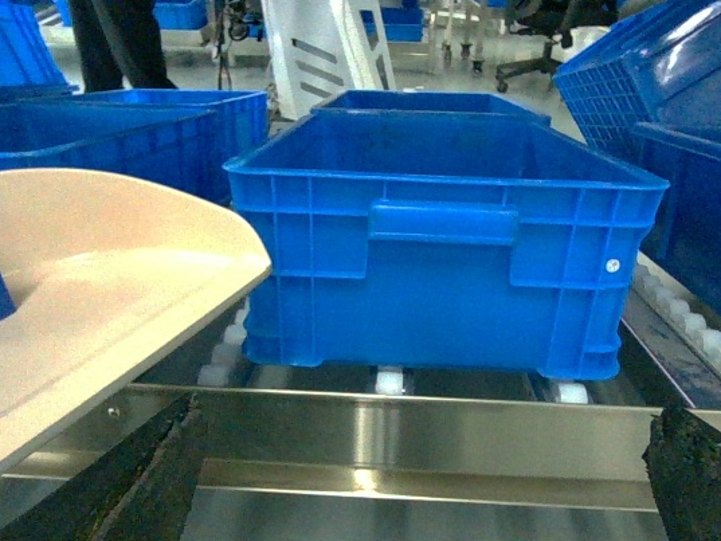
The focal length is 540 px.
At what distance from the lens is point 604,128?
96.8cm

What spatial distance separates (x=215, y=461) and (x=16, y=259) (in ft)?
0.646

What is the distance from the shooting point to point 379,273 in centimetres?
40.3

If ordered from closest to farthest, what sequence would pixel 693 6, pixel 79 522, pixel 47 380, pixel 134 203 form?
pixel 79 522, pixel 47 380, pixel 134 203, pixel 693 6

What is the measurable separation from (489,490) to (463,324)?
129mm

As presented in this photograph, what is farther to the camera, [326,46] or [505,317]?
[326,46]

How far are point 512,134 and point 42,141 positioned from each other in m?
0.721

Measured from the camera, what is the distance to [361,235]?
390mm

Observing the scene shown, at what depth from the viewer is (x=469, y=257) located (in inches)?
15.46

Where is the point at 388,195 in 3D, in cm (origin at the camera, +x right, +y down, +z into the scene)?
(2.0, -5.2, 37.7)

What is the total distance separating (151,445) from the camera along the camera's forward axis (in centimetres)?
8.1

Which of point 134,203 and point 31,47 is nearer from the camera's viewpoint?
point 134,203

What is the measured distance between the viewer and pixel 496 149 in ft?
2.568

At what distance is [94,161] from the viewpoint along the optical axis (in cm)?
51.8

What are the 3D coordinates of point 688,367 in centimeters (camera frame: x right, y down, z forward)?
(26.8, 7.9, 42.6)

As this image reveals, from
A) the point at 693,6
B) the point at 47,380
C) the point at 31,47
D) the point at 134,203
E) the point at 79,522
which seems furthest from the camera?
the point at 31,47

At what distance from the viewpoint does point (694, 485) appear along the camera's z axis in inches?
3.15

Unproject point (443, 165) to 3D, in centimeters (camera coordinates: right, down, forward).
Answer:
(12.3, -15.4, 79.7)

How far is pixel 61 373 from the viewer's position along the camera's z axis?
0.819 ft

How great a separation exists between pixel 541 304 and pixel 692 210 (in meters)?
0.359

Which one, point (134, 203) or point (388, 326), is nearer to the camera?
point (134, 203)

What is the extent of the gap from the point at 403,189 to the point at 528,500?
9.92 inches

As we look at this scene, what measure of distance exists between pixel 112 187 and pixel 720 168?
23.18 inches
